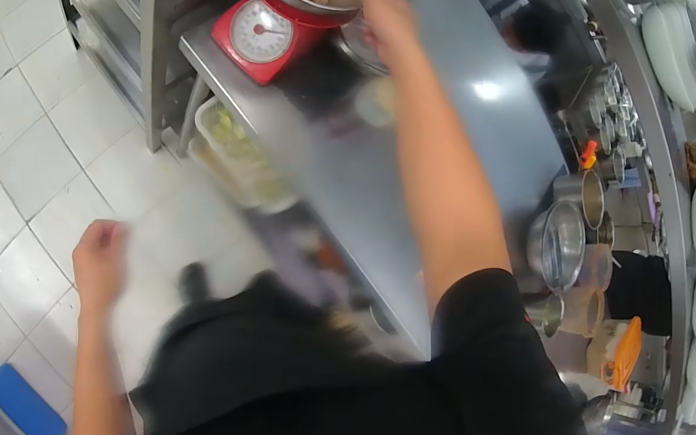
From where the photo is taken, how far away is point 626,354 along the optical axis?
1006mm

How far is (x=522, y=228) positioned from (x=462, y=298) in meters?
0.787

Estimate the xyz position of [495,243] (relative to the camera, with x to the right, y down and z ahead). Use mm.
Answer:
(150, 24, 352)

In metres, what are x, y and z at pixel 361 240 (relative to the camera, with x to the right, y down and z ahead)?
(0.023, 0.040, 0.638)

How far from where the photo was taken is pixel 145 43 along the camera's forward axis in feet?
1.660

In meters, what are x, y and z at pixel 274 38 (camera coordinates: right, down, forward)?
(-0.109, -0.281, 0.518)

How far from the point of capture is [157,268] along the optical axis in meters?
1.243

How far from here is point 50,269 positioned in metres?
0.999

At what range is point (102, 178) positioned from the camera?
1.138 m

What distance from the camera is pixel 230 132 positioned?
0.831 meters

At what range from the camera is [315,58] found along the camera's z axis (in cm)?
62.3

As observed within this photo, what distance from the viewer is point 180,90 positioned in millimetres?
1091

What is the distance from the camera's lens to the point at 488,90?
93.8cm
